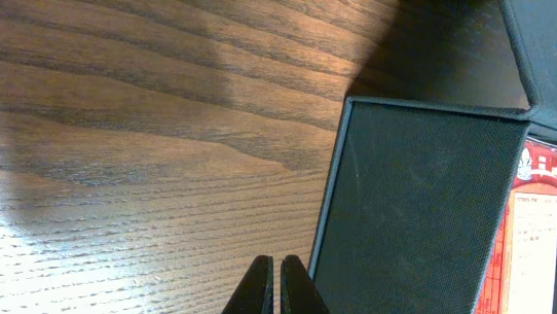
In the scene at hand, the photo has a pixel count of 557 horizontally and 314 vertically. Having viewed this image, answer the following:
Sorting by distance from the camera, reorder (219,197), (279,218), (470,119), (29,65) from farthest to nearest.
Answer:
1. (279,218)
2. (219,197)
3. (470,119)
4. (29,65)

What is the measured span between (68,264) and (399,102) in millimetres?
143

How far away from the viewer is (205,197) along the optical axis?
0.458ft

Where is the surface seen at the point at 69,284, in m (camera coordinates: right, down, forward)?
(-0.075, 0.045, 0.118)

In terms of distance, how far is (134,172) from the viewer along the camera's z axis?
0.121m

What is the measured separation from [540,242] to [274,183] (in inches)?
4.62

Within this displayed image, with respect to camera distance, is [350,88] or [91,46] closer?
[91,46]

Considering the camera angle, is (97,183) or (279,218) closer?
(97,183)

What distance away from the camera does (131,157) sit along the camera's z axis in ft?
0.391

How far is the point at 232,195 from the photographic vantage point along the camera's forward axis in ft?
0.481

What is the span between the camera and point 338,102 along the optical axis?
169 millimetres

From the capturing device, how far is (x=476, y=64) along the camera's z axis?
232 mm

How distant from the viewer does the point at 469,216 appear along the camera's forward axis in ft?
0.395

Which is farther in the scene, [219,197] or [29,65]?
[219,197]

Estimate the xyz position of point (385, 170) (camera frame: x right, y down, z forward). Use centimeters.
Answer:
(4.8, 0.6, 15.0)

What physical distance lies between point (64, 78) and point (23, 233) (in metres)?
0.052

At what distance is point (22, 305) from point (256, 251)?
0.091 meters

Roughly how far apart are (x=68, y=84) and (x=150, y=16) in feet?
0.114

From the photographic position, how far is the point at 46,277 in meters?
0.113

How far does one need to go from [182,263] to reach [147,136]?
5.6 cm

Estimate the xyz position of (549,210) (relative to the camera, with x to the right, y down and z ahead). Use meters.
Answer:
(0.121, 0.024, 0.149)

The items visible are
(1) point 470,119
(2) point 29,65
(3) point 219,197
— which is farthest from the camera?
(3) point 219,197

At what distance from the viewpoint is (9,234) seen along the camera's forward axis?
104mm
